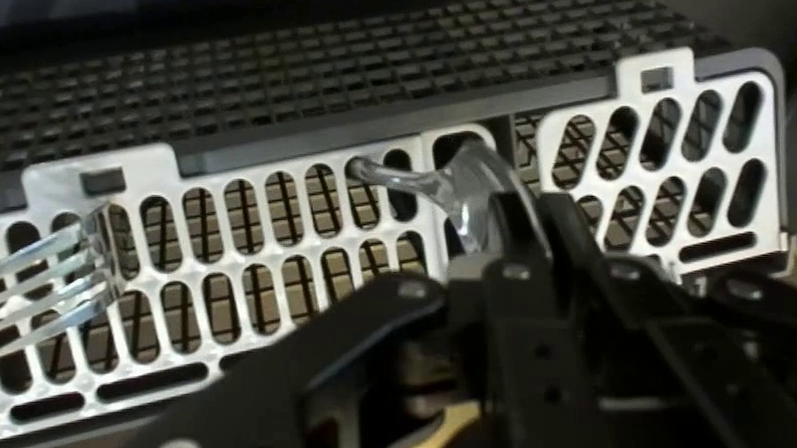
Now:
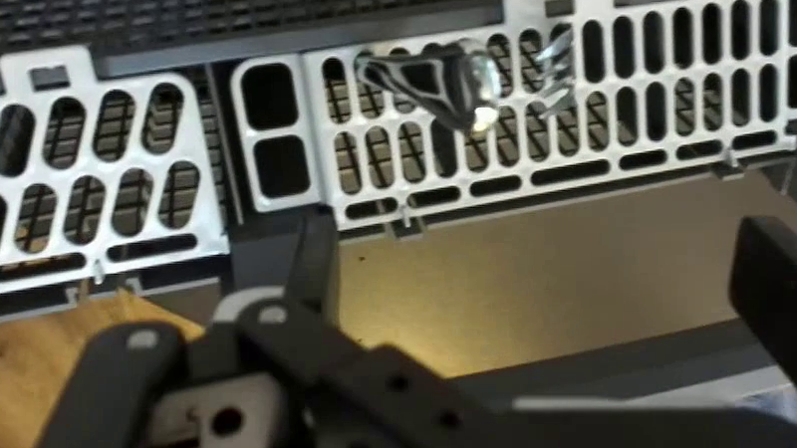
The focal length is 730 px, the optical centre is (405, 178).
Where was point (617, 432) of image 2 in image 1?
on the gripper
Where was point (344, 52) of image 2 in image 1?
out of view
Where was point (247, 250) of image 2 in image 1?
out of view
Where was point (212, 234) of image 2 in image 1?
out of view
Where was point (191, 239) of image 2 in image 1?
out of view
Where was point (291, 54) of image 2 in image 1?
out of view
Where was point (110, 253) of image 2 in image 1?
out of view
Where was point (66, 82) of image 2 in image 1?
out of view
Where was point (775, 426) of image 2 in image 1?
on the gripper
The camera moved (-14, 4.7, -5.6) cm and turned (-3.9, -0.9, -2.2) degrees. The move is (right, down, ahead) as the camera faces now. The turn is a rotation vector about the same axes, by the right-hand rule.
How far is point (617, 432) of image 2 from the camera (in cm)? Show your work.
Same point in image 1: it moves with the camera, so can't triangulate
Depth by eye ≈ 9.0 cm
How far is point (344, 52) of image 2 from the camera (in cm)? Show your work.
Same point in image 1: out of view, so can't triangulate
Depth by eye ≈ 25.7 cm
